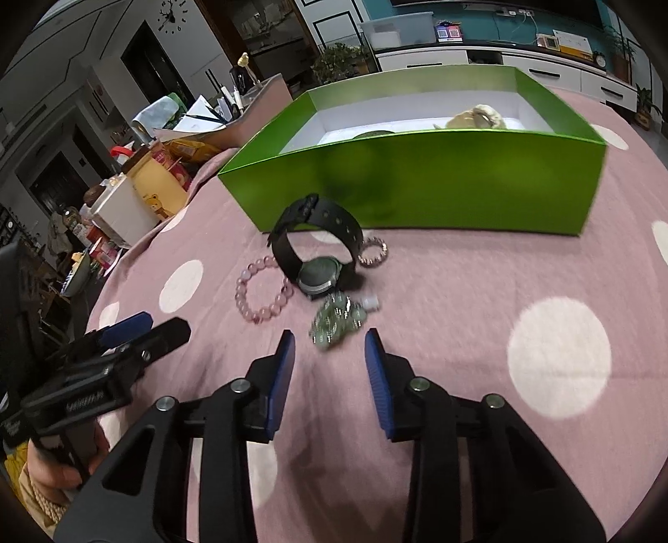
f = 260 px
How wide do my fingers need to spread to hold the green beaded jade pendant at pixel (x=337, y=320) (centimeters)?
I'd put it at 2.7 centimeters.
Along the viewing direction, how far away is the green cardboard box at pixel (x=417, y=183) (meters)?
The camera is 0.140 meters from the green cardboard box at pixel (x=417, y=183).
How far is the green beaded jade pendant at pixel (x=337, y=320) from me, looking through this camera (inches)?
The camera is 5.6 inches from the green beaded jade pendant at pixel (x=337, y=320).
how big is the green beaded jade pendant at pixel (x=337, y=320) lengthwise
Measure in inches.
1.7 inches end to end.
